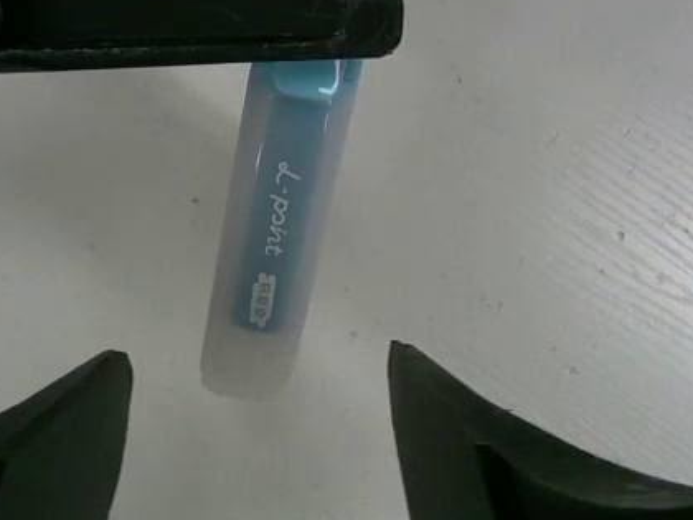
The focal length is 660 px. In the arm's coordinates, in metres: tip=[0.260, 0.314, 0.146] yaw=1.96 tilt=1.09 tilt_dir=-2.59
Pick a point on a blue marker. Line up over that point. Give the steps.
Blue marker: pixel (299, 103)
Where the gripper would land: (362, 377)
Error right in the picture: about 0.016 m (measured in the arm's xy plane; from this camera angle, the point appears left of the landing spot)
Error up in the picture: about 0.052 m
Picture right, in the arm's axes = (cos(yaw), sin(yaw)) = (cos(1.96), sin(1.96)) = (-0.379, 0.925)
Picture up, in the arm's axes = (-sin(yaw), cos(yaw)) = (-0.925, -0.379)
Move = error right * picture right + error up * picture up = 0.016 * (-0.379, 0.925) + 0.052 * (-0.925, -0.379) = (-0.054, -0.005) m
Target = tip + move = (0.260, 0.314) + (-0.054, -0.005) = (0.206, 0.309) m
Length of the move = sqrt((-0.054)^2 + (-0.005)^2) = 0.054 m
Already lined up (within 0.02 m)? 0.054 >= 0.02, so no
